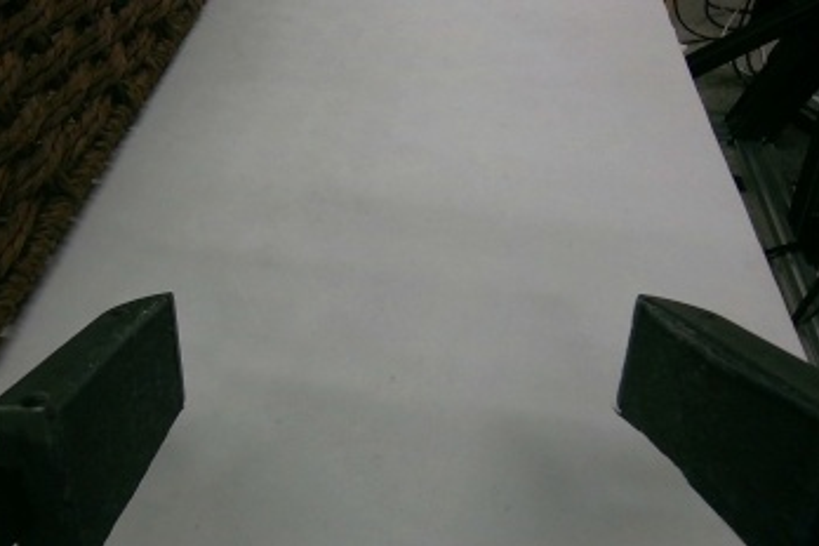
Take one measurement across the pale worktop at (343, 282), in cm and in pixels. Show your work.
Actual size ≈ 19.2 cm
Edges: (43, 282), (773, 282)
Apparent size = 773 - 43 = 730 px
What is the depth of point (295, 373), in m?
0.118
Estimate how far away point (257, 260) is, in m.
0.137
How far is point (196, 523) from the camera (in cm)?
9.9
